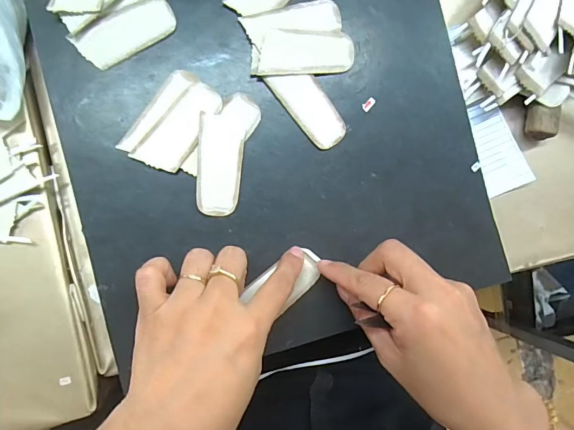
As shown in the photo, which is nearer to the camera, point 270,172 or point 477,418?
point 477,418

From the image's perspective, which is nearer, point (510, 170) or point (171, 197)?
point (171, 197)

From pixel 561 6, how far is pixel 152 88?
31.1 centimetres

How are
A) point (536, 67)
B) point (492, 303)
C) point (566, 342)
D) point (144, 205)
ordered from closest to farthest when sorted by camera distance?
point (144, 205), point (536, 67), point (566, 342), point (492, 303)

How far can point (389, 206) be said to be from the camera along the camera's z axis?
0.30 meters

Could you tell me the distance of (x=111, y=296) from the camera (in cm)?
27.6

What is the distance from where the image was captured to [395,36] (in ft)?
0.99

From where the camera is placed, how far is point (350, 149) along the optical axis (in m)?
0.30

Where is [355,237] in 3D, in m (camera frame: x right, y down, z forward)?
(0.052, 0.017, 0.297)

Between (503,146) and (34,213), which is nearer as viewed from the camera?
(34,213)

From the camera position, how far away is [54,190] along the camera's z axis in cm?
29.9

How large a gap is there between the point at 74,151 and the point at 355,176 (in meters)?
0.20

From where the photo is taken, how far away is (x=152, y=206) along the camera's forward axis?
28.0cm

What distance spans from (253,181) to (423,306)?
0.474 feet

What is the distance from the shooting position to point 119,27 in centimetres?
27.8

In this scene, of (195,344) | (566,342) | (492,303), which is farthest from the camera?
(492,303)

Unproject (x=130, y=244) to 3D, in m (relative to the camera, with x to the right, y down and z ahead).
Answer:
(-0.112, 0.022, 0.280)

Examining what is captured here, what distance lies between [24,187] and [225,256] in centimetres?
16.1

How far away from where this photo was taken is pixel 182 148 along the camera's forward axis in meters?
0.28

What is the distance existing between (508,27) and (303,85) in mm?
162

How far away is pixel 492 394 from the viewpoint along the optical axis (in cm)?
22.4

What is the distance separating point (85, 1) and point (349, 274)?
0.26m

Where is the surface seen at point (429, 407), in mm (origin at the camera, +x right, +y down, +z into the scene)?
(84, 114, 230)
